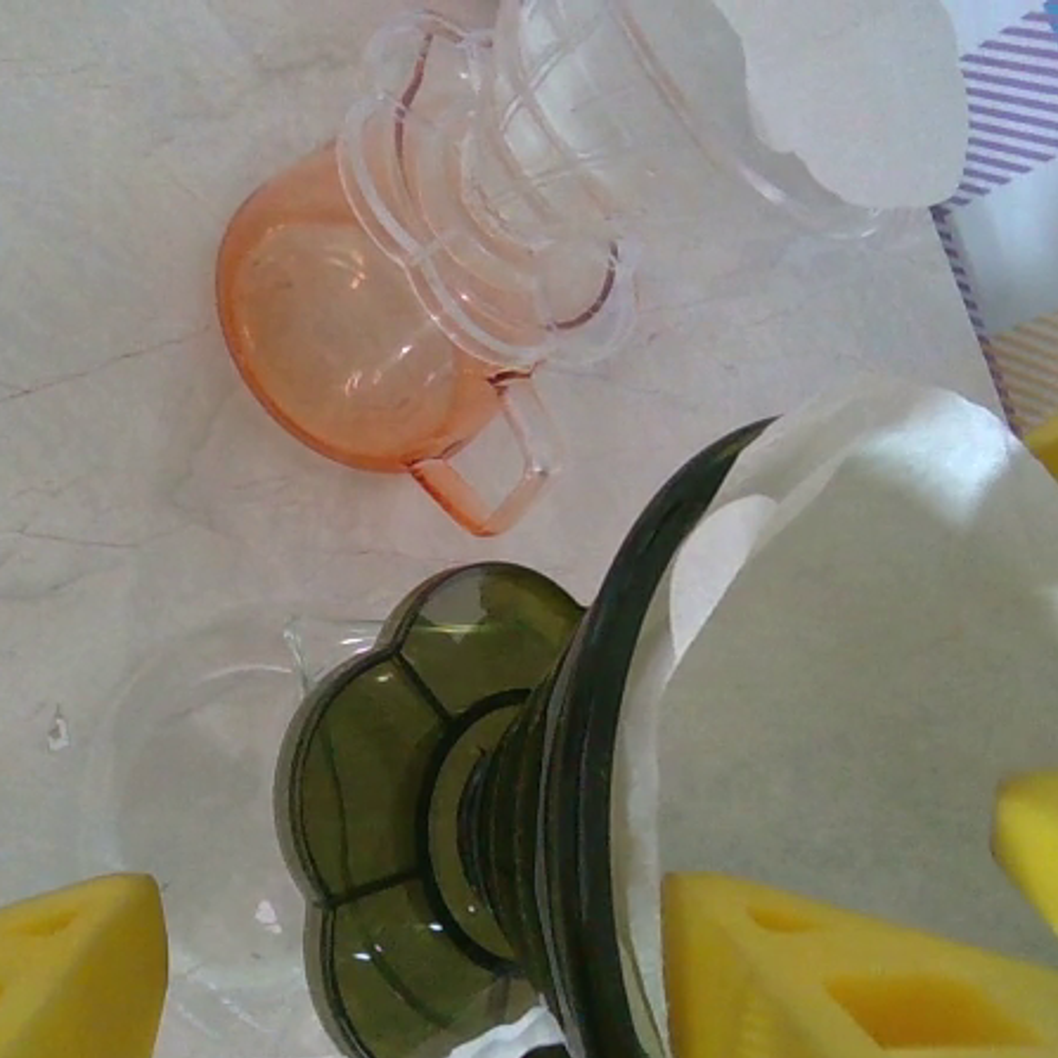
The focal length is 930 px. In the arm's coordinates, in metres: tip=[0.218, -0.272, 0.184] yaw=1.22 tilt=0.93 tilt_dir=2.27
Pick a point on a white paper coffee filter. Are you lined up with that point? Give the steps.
White paper coffee filter: at (917, 640)
Spot straight below the gripper: (26, 892)
Gap right in the image: about 0.076 m
Gap up in the image: about 0.035 m
Image right, in the arm's axes = (cos(yaw), sin(yaw)) = (cos(1.22), sin(1.22)) = (0.344, 0.939)
Image up, in the arm's axes = (-sin(yaw), cos(yaw)) = (-0.939, 0.344)
Move = gap right * image right + gap up * image up = 0.076 * (0.344, 0.939) + 0.035 * (-0.939, 0.344) = (-0.007, 0.083) m
New position = tip + move = (0.218, -0.272) + (-0.007, 0.083) = (0.211, -0.189) m
Length of the move = sqrt((-0.007)^2 + 0.083^2) = 0.083 m
Lined up (within 0.02 m)? 0.083 >= 0.02, so no
